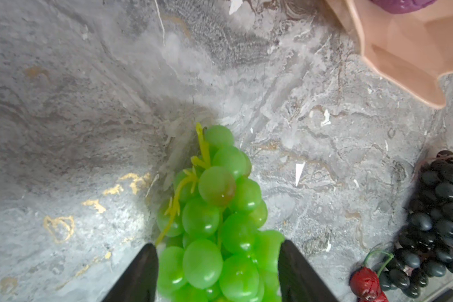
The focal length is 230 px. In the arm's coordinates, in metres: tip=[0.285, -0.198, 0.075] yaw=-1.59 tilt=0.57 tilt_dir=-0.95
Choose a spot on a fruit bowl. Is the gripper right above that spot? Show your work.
Fruit bowl: at (449, 38)
Where the gripper would land: (203, 231)
Offset right in the picture ≈ 0.208 m
Offset up in the picture ≈ 0.097 m
Picture right, in the arm's axes = (cos(yaw), sin(yaw)) = (cos(-1.59), sin(-1.59)) = (-0.019, -1.000)
Picture up, in the arm's axes = (-sin(yaw), cos(yaw)) = (1.000, -0.019)
Move = offset right × picture right + offset up × picture up = 0.208 × (-0.019, -1.000) + 0.097 × (1.000, -0.019) = (0.093, -0.210) m
Goal = tip + move = (0.285, -0.198) + (0.093, -0.210) = (0.378, -0.408) m
Distance to move = √(0.093² + (-0.210)²) = 0.230 m
Lined up (within 0.02 m)? 0.230 ≥ 0.02, so no
